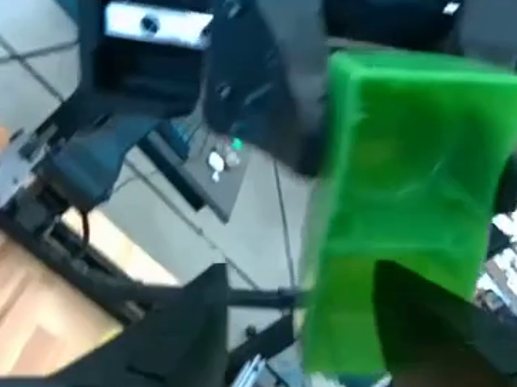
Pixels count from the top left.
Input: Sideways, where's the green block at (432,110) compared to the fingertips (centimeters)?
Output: right 2.2
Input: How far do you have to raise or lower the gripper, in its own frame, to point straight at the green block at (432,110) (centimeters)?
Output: up 4.1
